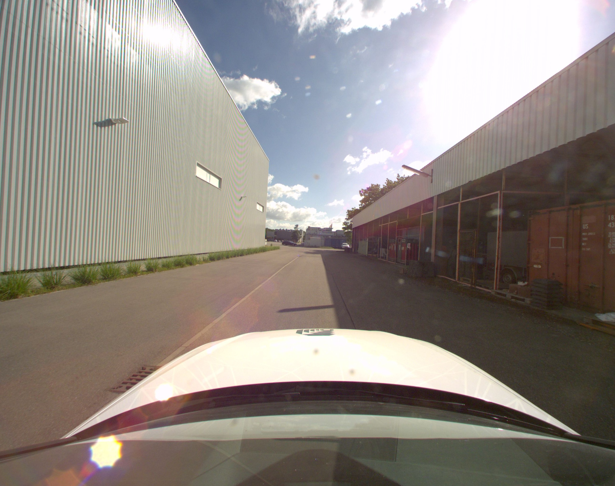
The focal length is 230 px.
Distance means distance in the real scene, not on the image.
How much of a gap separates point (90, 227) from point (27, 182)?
7.47 feet

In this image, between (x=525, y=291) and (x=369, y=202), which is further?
(x=369, y=202)

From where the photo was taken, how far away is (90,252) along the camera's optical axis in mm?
8860

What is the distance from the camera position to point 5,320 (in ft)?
12.3

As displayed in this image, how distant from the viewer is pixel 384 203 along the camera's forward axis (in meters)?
19.6

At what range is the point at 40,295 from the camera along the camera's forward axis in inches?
201

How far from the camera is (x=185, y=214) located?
49.6 ft

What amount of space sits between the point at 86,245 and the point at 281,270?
789 centimetres

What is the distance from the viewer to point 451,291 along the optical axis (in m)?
7.56

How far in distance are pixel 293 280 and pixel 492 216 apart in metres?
22.7

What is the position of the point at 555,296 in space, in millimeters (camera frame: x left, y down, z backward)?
(-5923, 1309, -5597)

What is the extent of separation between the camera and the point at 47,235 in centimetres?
744

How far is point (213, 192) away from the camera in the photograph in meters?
18.9

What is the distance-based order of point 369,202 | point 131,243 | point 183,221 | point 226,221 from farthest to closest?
point 369,202 → point 226,221 → point 183,221 → point 131,243

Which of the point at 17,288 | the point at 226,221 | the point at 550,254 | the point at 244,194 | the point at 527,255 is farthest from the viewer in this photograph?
the point at 244,194

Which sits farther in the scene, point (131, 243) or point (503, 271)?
point (131, 243)

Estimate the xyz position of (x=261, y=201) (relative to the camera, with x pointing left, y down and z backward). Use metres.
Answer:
(7.54, -5.91, -34.42)

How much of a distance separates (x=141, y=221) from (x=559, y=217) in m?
15.9

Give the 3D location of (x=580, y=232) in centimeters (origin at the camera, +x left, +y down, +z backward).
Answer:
(-656, -22, -563)

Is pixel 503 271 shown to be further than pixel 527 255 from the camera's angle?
Yes

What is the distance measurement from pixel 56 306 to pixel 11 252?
417 cm

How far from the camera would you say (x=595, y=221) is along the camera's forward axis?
533cm

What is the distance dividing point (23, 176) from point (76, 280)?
3601 millimetres
